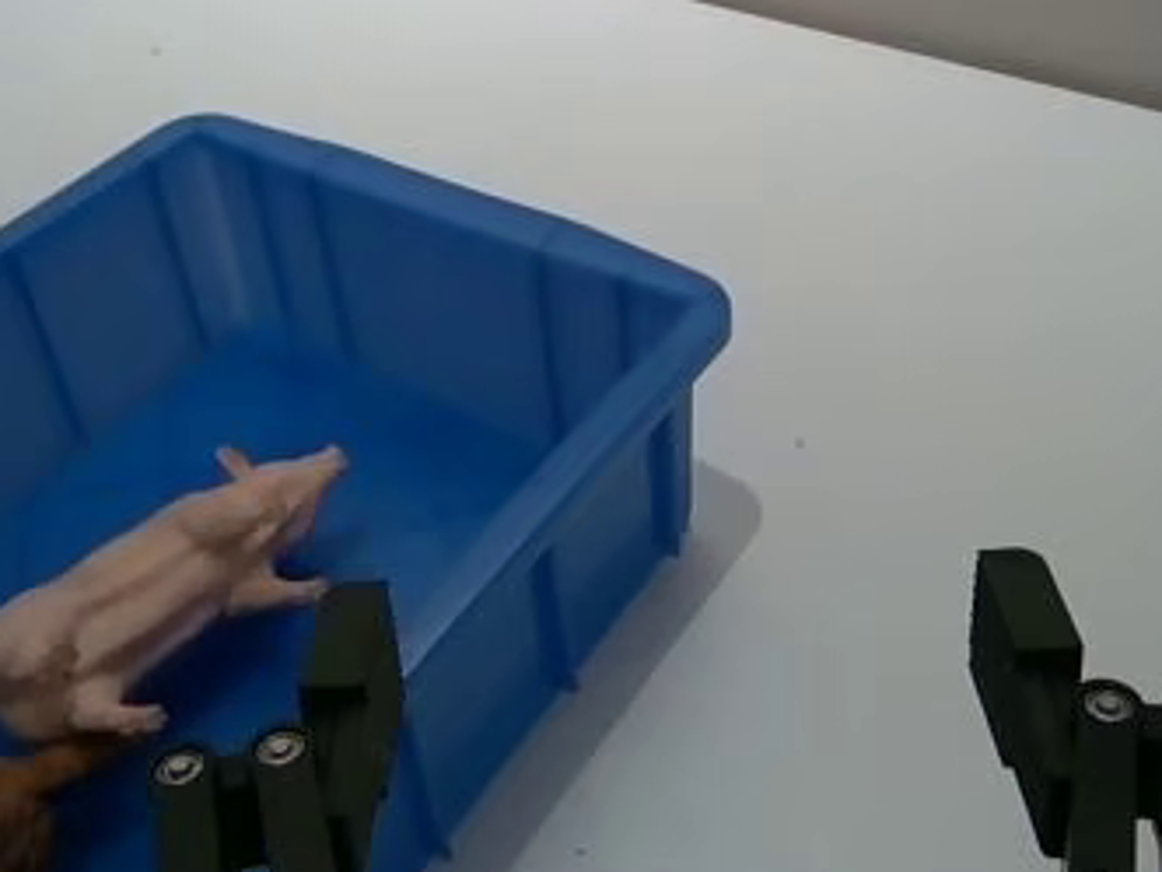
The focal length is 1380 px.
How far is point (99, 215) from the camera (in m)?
0.363
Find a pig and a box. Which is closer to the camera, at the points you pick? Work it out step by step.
Pig: at (145, 586), depth: about 29.5 cm
Box: at (481, 229), depth: about 34.3 cm
Comparison: 29.5 < 34.3
Closer to the camera: pig
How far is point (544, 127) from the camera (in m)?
0.511
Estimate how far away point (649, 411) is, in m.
0.291
